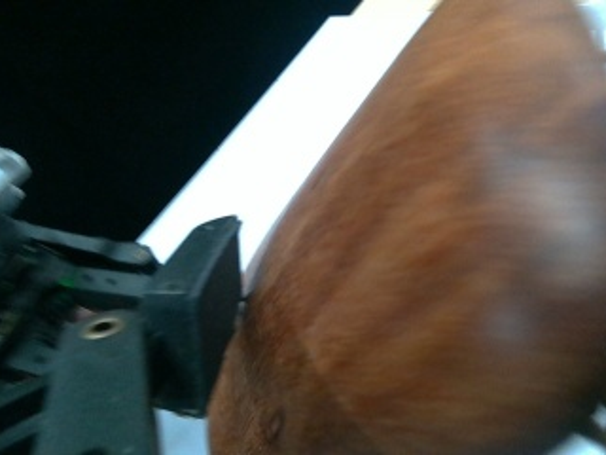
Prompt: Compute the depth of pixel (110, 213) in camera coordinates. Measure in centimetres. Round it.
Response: Around 120 centimetres.

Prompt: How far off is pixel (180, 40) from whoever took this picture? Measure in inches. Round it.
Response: Somewhere near 45 inches.

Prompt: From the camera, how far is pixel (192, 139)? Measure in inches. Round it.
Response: Looks like 50 inches.

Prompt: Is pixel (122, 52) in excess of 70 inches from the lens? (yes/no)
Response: no

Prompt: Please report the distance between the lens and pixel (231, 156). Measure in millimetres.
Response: It's about 508 millimetres away.

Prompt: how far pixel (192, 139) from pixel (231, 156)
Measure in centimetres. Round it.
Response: Looks like 81 centimetres.

